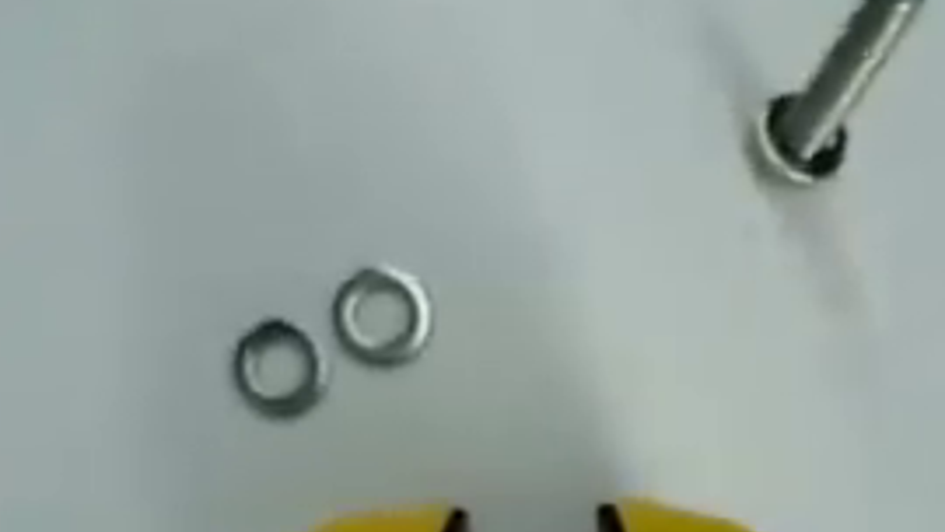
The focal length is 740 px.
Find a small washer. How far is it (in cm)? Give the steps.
Pixel: (379, 281)
Edges: (334, 316), (432, 316)
Apparent size = 432 - 334 = 98 px
Physical size ≈ 1.9 cm
Distance = focal length × physical size / apparent size = 740 × 1.9 / 98 = 14.3 cm
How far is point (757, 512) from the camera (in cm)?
12.2
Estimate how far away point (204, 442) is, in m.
0.131
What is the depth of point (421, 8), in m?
0.167
